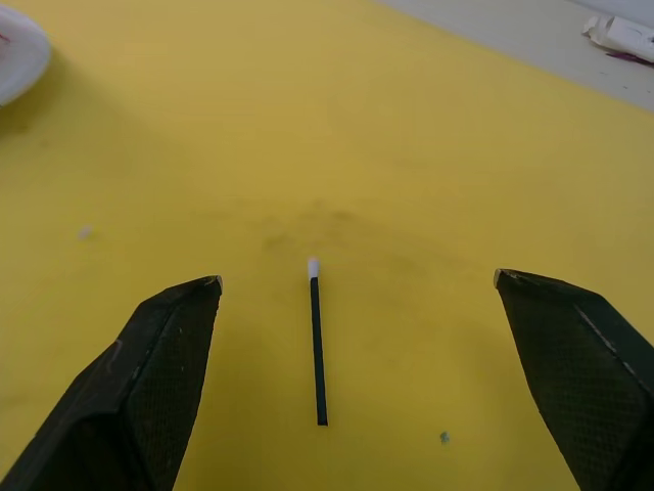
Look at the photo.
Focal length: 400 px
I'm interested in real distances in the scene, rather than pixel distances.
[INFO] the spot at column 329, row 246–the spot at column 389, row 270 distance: 2.2 centimetres
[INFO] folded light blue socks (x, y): no folded light blue socks in view
